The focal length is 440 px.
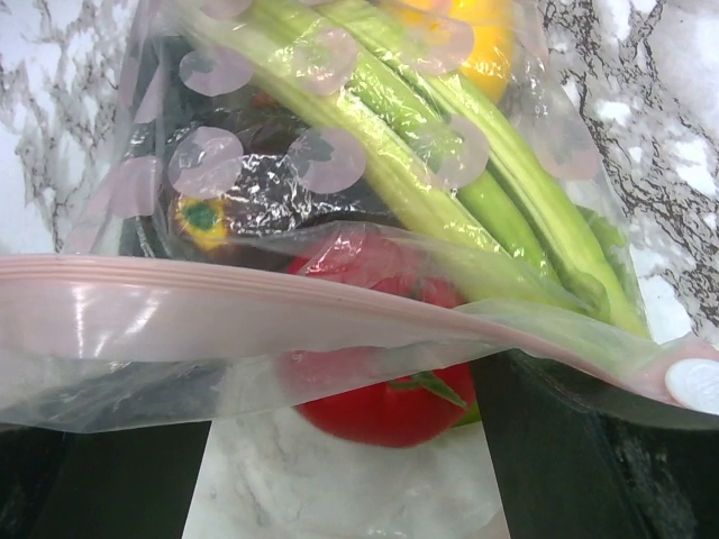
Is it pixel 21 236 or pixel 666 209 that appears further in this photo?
pixel 21 236

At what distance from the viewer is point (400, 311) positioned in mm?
94

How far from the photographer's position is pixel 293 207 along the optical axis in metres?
0.152

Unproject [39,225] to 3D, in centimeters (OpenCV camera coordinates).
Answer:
(-20.8, -3.0, 28.0)

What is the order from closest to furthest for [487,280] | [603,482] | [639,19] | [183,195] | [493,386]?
[603,482], [493,386], [487,280], [183,195], [639,19]

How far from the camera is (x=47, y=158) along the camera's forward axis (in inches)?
11.47

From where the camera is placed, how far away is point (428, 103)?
160 millimetres

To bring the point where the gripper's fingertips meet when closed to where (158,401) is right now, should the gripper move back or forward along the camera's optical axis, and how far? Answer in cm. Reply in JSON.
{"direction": "back", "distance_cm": 4.8}

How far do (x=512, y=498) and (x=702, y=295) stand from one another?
134mm

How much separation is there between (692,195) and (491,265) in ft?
0.378

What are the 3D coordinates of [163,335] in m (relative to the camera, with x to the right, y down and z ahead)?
(-0.038, 0.012, 0.084)

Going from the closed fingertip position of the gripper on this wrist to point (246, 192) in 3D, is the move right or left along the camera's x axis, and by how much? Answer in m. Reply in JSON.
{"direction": "left", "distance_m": 0.035}

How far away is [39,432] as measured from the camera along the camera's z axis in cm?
6.5

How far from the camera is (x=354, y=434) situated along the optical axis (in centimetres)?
16.0

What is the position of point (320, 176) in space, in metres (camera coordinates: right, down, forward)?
(-0.015, -0.033, 0.154)

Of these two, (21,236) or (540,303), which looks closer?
(540,303)

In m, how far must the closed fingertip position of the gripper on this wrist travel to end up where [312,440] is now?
0.085

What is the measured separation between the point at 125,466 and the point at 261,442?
5.27 inches

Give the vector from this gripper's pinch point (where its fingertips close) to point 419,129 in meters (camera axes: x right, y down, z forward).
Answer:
(0.026, -0.070, 0.006)

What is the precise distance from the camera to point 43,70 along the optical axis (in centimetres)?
31.1

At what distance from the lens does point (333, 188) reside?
152 millimetres

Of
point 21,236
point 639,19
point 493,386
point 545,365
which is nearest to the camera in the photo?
point 545,365

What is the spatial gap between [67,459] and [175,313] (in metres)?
0.028

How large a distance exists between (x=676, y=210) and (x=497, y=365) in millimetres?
133

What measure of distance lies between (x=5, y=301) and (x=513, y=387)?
0.104 metres

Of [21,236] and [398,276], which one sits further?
[21,236]

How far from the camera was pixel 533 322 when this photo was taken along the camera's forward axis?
129 millimetres
